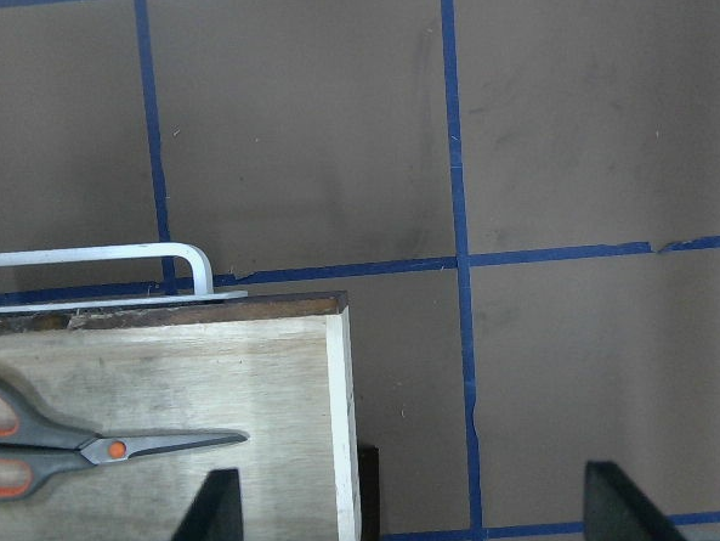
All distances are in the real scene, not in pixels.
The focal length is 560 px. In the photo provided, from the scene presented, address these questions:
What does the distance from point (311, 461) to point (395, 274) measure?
17.2cm

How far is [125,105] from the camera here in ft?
1.503

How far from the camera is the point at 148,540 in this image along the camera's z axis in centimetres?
36.0

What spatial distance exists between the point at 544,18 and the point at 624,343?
0.271 meters

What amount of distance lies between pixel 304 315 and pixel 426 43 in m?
0.271

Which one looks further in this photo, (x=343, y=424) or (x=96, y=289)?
(x=96, y=289)

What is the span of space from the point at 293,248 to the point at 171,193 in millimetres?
109

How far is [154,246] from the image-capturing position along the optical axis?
31.8 cm

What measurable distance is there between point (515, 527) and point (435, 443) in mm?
104

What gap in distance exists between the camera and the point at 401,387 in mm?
478

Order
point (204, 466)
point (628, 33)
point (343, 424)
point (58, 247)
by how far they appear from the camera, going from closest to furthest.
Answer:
point (343, 424), point (204, 466), point (628, 33), point (58, 247)

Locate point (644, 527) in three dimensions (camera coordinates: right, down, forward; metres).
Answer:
(0.058, 0.052, 0.113)

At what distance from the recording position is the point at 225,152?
1.510 ft

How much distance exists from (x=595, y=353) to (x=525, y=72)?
23.7 centimetres

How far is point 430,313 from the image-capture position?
47.0 centimetres

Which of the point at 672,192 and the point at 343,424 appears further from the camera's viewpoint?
the point at 672,192

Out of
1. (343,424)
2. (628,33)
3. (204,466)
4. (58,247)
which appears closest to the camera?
(343,424)

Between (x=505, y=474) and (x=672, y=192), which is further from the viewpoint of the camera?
(x=505, y=474)

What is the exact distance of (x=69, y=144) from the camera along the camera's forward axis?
463 millimetres

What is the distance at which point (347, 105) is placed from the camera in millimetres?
453

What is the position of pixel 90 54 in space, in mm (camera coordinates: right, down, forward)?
(-216, -174, 454)

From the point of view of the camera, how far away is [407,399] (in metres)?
0.479

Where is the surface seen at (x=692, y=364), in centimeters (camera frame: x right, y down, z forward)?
(27.9, 7.9, 46.9)
